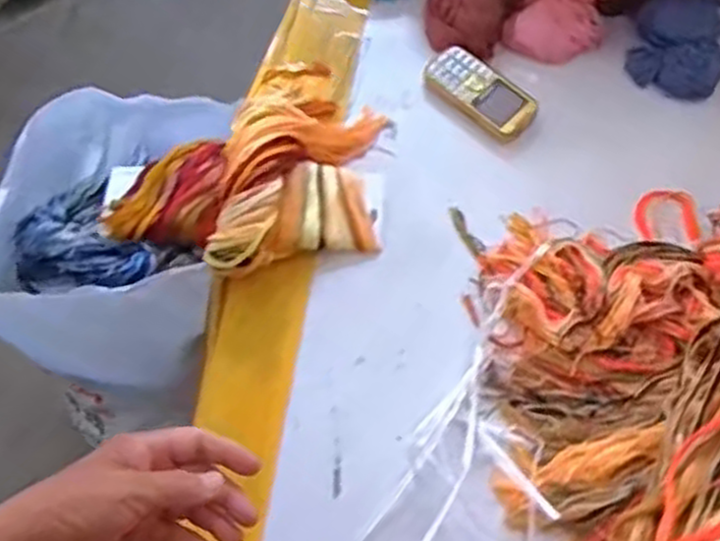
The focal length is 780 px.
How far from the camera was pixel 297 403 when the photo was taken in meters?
0.722

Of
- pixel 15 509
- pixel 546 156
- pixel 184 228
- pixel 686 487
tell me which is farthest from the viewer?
pixel 546 156

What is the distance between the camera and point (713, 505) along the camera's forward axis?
20.51 inches

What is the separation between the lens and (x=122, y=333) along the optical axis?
2.952ft

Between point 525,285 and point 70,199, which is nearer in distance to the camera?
point 525,285

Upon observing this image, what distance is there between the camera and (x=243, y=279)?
2.502 ft

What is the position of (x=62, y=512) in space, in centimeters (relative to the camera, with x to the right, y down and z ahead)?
(-15.3, 12.5, 42.5)

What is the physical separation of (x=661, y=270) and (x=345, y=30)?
1.426 ft

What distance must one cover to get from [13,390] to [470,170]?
1.002 meters

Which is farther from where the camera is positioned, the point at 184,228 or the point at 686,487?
the point at 184,228

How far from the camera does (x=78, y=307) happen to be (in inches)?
33.40

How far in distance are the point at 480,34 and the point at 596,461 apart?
1.507ft

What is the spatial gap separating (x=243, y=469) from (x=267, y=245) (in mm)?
280

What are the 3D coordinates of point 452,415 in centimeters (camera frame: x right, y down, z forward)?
(8.2, 12.7, 68.9)

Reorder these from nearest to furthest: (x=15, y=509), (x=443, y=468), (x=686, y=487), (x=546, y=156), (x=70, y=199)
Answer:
(x=15, y=509) < (x=686, y=487) < (x=443, y=468) < (x=546, y=156) < (x=70, y=199)

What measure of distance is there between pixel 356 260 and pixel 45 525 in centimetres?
40.3

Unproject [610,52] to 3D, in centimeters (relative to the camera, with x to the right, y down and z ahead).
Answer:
(27.7, -24.1, 83.9)

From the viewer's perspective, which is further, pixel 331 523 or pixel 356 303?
pixel 356 303

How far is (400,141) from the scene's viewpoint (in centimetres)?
82.0

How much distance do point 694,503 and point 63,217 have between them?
720 mm

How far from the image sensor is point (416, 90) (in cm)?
83.5

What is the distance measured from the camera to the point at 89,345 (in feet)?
2.975

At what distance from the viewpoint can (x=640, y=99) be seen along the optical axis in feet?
2.786
